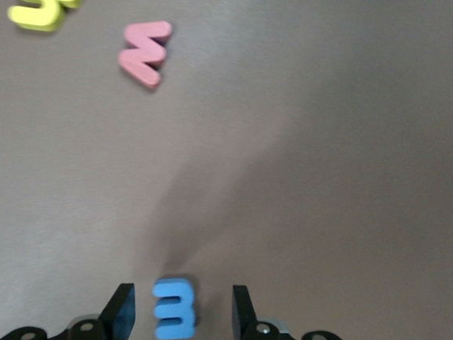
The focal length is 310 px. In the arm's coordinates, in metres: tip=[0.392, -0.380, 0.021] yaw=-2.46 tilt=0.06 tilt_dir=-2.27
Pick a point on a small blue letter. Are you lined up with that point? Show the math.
Small blue letter: at (174, 307)
Where the gripper would land: (183, 293)
Offset right in the image ≈ -0.005 m
Offset up in the image ≈ -0.009 m
Image right, in the arm's axes = (cos(yaw), sin(yaw)) = (cos(-2.46), sin(-2.46)) = (-0.777, -0.630)
Image up, in the arm's axes = (-sin(yaw), cos(yaw)) = (0.630, -0.777)
Move = offset right × image right + offset up × image up = -0.005 × (-0.777, -0.630) + (-0.009) × (0.630, -0.777) = (-0.002, 0.010) m
Goal = tip + move = (0.392, -0.380) + (-0.002, 0.010) = (0.390, -0.370) m
Distance to move = √((-0.002)² + 0.010²) = 0.010 m
Lined up (within 0.02 m)? 0.010 < 0.02, so yes
